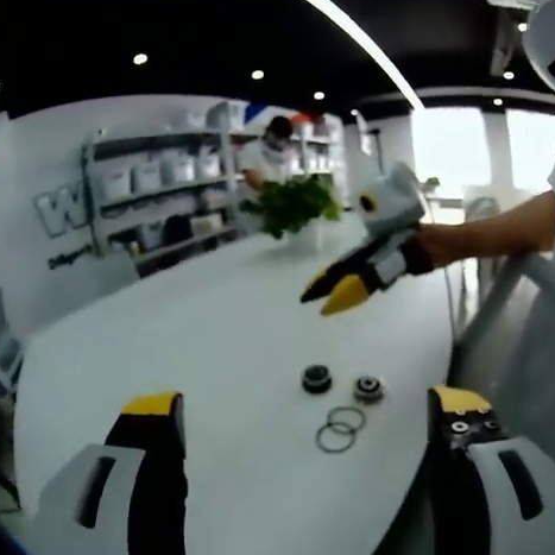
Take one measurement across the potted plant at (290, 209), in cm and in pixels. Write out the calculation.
Real size ≈ 30.0 cm
Opposite edges: (272, 235), (316, 175)
Size in pixels = √((316 − 272)² + (235 − 175)²) = 74 px
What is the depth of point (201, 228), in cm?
248.0
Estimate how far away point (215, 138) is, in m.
2.408
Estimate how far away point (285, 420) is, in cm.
28.1
